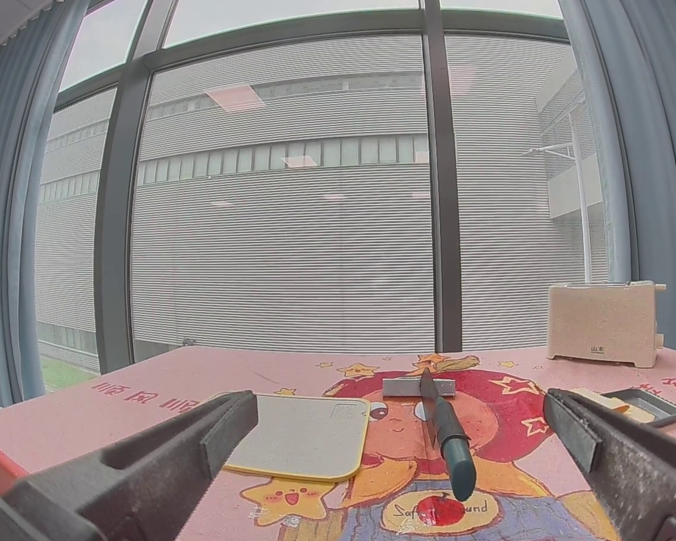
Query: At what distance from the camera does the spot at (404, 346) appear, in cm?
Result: Its depth is about 107.1 centimetres.
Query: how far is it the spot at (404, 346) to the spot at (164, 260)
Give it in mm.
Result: The distance is about 1058 millimetres.
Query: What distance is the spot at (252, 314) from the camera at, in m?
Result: Around 1.201 metres.
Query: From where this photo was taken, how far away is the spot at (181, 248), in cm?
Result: The camera is 128.1 centimetres from the spot at (181, 248).
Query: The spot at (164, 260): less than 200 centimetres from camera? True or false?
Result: true
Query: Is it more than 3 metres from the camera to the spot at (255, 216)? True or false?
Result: false
